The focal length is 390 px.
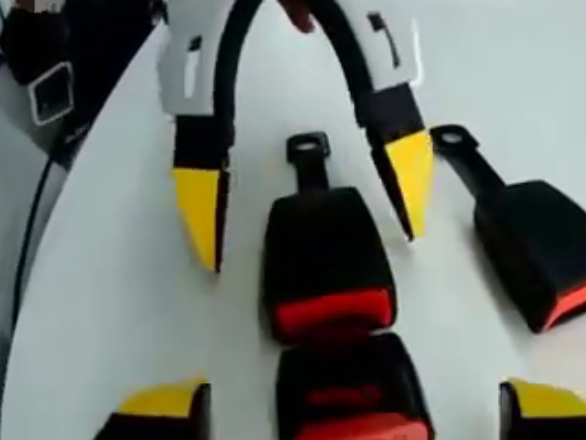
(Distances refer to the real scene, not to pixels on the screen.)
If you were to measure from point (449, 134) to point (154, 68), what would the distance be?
0.377m

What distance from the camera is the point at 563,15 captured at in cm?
44.8

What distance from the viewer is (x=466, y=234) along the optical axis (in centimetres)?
18.3

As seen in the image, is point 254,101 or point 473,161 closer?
point 473,161

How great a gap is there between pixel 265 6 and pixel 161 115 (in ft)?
1.198

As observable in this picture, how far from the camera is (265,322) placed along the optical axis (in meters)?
0.170

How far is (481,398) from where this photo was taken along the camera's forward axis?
0.411 ft

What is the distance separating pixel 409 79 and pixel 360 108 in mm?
25

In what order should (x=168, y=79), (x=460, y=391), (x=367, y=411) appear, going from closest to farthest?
1. (x=367, y=411)
2. (x=460, y=391)
3. (x=168, y=79)

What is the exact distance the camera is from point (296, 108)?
299 mm

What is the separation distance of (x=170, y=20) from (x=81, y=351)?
165 millimetres

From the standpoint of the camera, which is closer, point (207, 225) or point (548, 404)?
point (548, 404)

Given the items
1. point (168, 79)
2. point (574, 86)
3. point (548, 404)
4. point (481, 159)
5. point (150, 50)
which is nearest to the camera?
point (548, 404)

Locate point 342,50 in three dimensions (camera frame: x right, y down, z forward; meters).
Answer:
(0.020, -0.074, 0.156)

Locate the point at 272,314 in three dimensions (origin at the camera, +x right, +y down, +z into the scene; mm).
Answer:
(-8, 36, 142)

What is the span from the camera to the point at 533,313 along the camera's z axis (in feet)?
0.432

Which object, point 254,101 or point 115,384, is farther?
point 254,101

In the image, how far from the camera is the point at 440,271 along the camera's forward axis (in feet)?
0.560

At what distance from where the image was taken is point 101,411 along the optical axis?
14.7 cm

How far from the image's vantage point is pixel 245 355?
15.9 centimetres

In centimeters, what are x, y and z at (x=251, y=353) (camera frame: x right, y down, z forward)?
(-1.9, 5.7, 16.0)

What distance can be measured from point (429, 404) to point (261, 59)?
0.371 m

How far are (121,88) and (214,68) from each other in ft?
1.110
